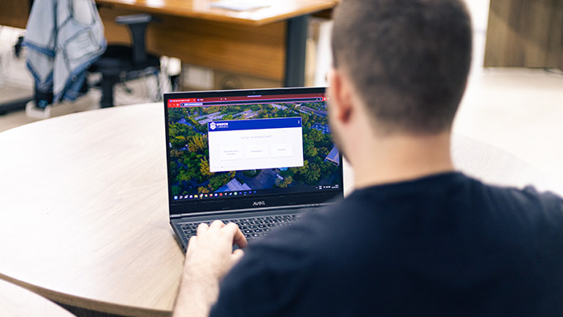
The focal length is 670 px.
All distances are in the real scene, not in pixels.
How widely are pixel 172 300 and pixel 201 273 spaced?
0.08 m

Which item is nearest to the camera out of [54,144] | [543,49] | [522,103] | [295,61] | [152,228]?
[152,228]

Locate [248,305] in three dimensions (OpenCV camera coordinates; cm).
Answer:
(-3, 15, 68)

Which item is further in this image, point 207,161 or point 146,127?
point 146,127

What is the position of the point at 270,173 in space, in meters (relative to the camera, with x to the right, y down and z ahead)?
(-0.02, 0.03, 1.38)

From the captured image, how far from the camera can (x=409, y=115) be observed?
695 mm

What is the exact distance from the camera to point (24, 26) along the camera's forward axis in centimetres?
439

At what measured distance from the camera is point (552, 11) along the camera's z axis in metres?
5.51

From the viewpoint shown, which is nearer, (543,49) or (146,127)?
(146,127)

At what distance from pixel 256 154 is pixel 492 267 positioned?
721 millimetres

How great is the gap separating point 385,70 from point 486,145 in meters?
1.23

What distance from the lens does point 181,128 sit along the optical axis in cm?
134

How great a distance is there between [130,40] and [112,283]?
347 cm

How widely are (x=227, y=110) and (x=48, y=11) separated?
2501 millimetres

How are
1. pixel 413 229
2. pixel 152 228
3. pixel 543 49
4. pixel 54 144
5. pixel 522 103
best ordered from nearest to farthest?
pixel 413 229, pixel 152 228, pixel 54 144, pixel 522 103, pixel 543 49

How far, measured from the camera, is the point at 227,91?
1349 millimetres

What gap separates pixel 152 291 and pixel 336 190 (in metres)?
0.49

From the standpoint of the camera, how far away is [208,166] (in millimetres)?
1344

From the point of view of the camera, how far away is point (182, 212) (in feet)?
4.38

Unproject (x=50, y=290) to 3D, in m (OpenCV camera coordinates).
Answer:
(-0.37, 0.21, 1.08)

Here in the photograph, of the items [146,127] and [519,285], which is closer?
[519,285]

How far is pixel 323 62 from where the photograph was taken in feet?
14.1

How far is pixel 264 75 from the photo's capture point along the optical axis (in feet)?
12.6
